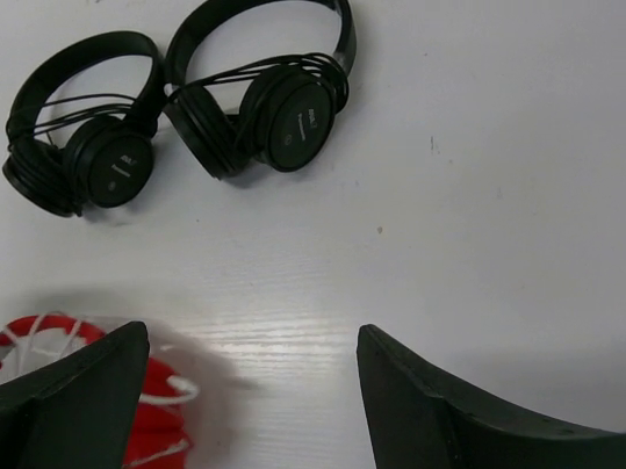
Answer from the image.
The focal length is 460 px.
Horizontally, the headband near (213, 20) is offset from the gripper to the left.
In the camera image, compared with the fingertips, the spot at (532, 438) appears lower.
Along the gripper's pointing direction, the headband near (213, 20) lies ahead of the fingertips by 32.8 cm.
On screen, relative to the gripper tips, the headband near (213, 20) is higher.
